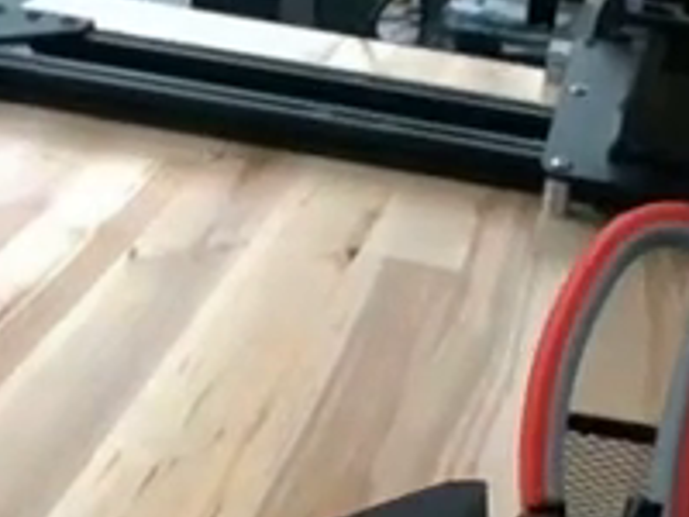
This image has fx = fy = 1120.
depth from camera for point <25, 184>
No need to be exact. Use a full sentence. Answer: The image puts point <25, 184> at a depth of 21in.
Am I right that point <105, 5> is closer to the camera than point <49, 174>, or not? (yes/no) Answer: No.
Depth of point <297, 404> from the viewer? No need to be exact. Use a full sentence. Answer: Point <297, 404> lies at roughly 15in from the camera.
